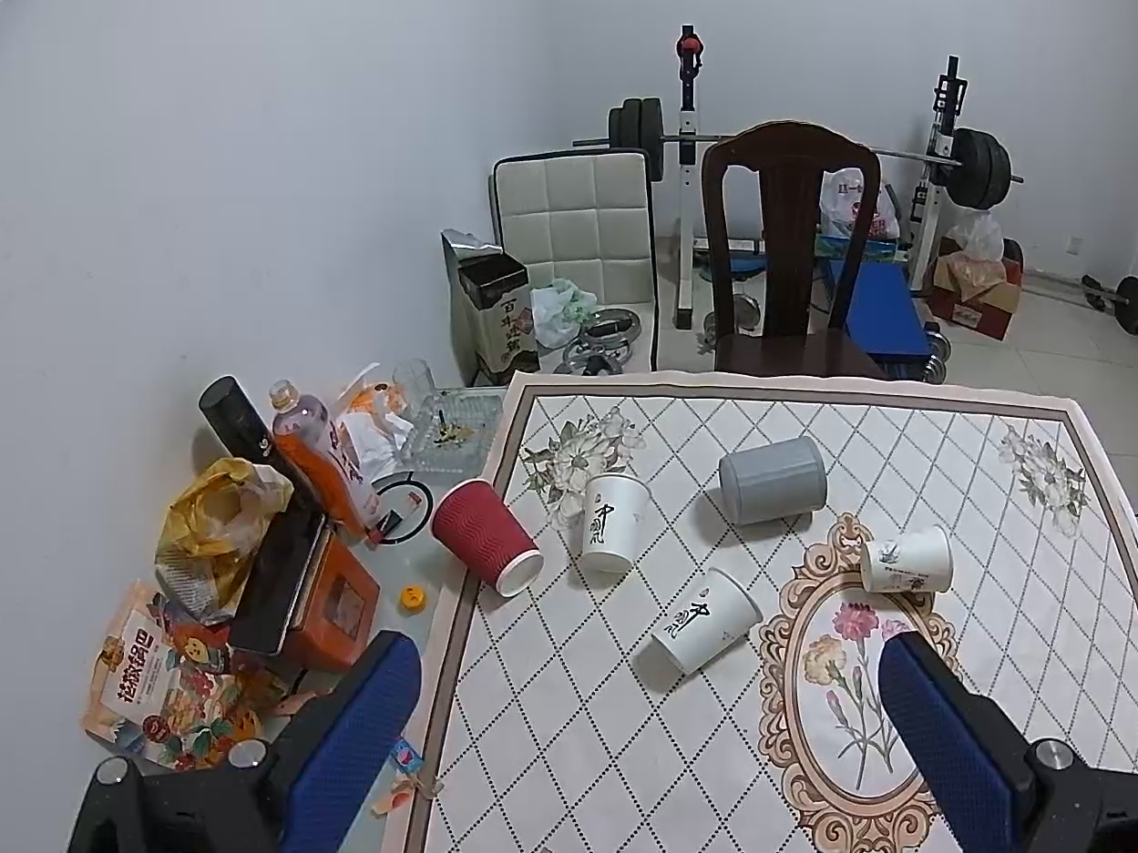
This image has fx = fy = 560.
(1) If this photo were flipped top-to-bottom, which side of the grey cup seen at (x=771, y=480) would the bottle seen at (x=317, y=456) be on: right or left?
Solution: left
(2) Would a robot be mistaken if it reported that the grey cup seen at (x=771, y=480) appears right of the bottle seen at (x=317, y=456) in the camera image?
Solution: no
